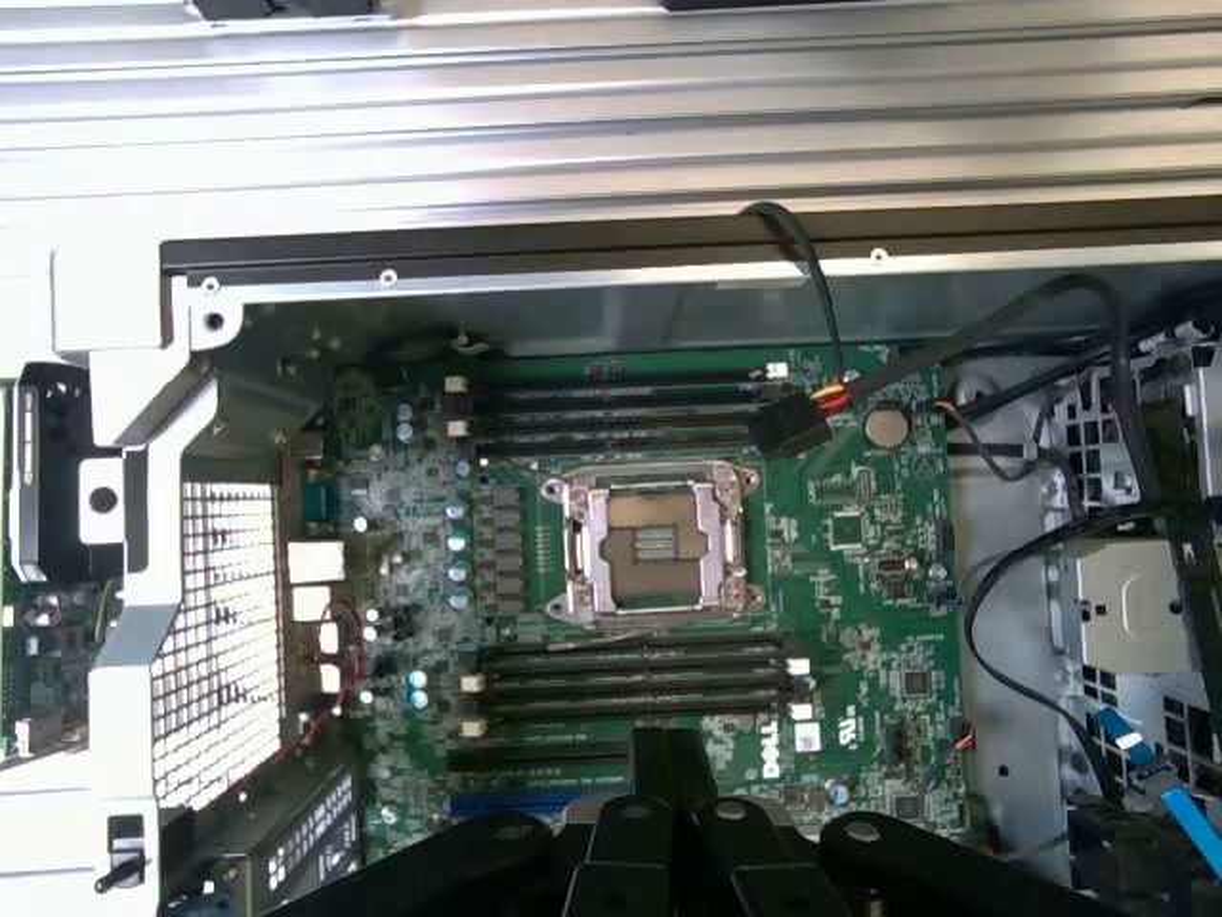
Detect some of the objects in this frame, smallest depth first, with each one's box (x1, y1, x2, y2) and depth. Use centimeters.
black cable: [741, 201, 846, 382], 20.7 cm
black power connector: [748, 392, 831, 460], 22.3 cm
black cable: [964, 502, 1159, 804], 27.4 cm
black cable: [964, 281, 1222, 422], 28.0 cm
green computer motherboard: [302, 348, 968, 860], 35.5 cm
black cable: [943, 332, 1090, 365], 36.1 cm
black cable: [947, 441, 1086, 520], 37.5 cm

